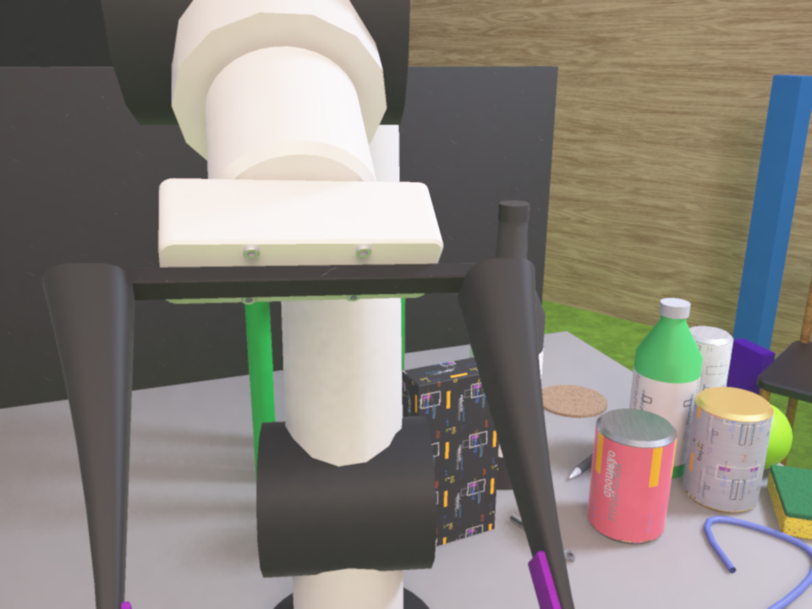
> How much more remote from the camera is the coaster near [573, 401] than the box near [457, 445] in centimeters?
Just about 31.4 cm.
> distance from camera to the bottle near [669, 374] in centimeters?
Maybe 79.4 cm.
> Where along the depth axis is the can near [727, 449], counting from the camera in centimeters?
Somewhere near 74.9 cm.
